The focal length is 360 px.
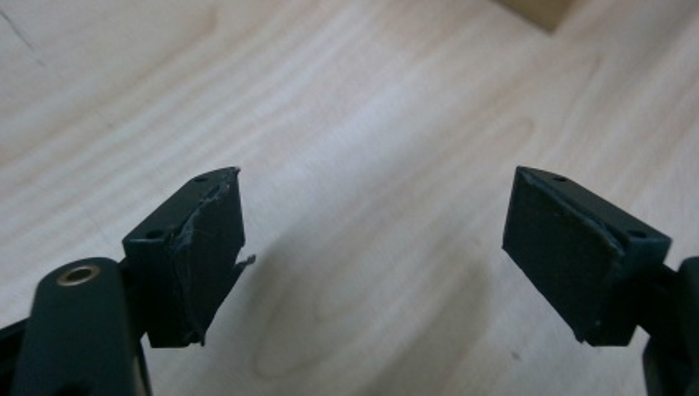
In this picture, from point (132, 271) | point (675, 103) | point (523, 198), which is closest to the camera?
point (132, 271)

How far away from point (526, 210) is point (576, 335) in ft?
0.096

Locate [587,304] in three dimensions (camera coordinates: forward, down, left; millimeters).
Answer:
(69, 21, -46)

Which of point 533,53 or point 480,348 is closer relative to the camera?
point 480,348

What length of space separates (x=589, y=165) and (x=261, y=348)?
125mm

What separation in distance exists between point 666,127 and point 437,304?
0.114 m

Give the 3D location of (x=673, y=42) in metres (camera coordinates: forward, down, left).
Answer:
(0.153, -0.067, -0.139)

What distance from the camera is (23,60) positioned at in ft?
0.464

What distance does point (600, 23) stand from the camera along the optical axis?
157mm

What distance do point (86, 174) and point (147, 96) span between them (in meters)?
0.036

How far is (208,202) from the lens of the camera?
3.04 inches

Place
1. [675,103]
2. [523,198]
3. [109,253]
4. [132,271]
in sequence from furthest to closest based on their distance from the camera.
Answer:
1. [675,103]
2. [109,253]
3. [523,198]
4. [132,271]

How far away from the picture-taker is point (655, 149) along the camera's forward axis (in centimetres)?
13.0

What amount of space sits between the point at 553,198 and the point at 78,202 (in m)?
0.139

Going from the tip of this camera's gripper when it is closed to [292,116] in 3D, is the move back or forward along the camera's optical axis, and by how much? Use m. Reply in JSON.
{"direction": "forward", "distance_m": 0.021}

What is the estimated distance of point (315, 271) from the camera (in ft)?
0.357

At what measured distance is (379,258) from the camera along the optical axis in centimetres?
11.1

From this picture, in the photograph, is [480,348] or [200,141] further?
[200,141]

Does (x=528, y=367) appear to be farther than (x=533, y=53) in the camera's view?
No

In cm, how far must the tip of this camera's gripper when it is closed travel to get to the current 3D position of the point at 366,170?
1.7

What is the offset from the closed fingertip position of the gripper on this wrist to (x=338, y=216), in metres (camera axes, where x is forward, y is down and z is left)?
(0.005, 0.004, 0.013)

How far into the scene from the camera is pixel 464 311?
0.344 ft

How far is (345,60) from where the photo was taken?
0.474 ft

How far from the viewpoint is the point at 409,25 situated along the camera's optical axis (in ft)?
0.504

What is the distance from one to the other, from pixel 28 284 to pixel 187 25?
0.112 metres

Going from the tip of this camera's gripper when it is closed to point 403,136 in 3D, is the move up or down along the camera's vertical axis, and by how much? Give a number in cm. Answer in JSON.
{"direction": "up", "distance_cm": 2.4}

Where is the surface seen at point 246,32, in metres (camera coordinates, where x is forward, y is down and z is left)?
(0.150, -0.070, 0.043)
